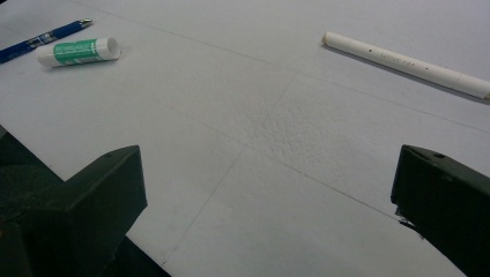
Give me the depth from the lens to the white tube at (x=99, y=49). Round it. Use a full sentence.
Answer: From the lens, the white tube at (x=99, y=49) is about 11 in away.
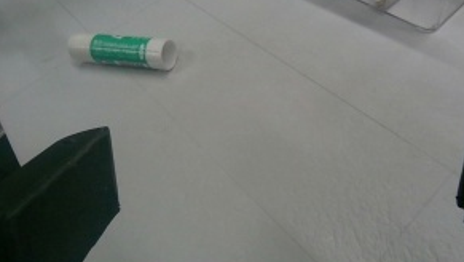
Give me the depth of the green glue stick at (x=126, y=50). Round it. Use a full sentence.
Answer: From the lens, the green glue stick at (x=126, y=50) is about 11 in away.
